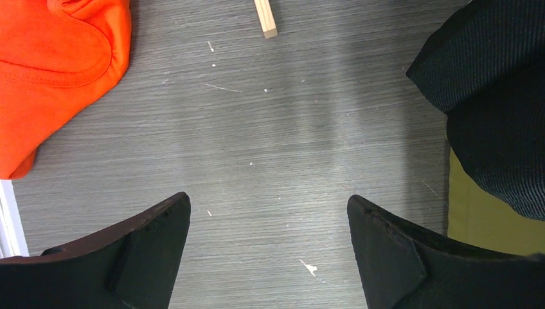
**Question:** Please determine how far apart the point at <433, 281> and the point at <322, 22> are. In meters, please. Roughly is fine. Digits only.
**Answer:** 0.24

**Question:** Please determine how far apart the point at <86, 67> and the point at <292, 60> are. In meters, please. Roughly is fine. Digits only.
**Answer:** 0.20

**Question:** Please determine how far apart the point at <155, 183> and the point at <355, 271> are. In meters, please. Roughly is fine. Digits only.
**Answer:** 0.23

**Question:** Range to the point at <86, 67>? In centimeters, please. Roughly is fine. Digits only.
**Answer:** 27

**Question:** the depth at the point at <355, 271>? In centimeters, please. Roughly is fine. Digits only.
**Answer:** 29

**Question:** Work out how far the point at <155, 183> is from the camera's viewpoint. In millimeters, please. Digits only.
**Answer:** 293

